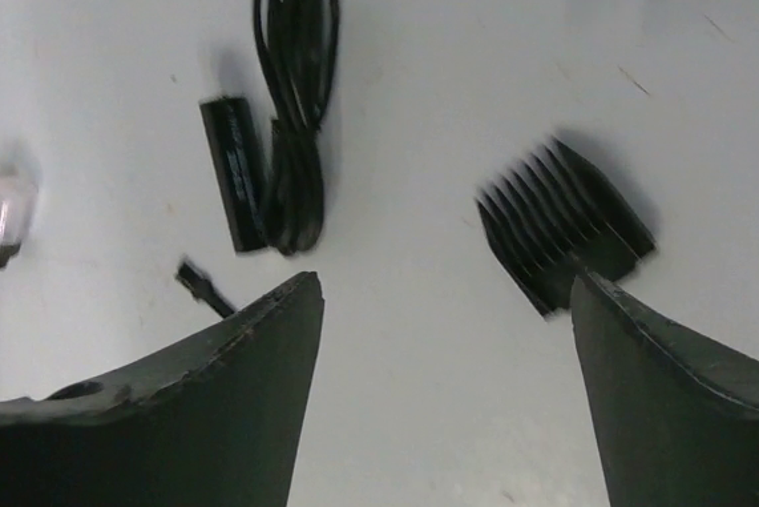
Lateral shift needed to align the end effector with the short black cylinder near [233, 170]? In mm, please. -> 87 millimetres to the left
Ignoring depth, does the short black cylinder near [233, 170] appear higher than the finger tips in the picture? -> Yes
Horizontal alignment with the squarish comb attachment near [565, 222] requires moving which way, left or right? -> Right
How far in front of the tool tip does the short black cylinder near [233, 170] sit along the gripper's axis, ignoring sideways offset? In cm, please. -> Approx. 8.1 centimetres
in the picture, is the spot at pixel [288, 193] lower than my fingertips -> No
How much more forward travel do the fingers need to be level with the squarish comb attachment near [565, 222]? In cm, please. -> Approx. 4.6 centimetres
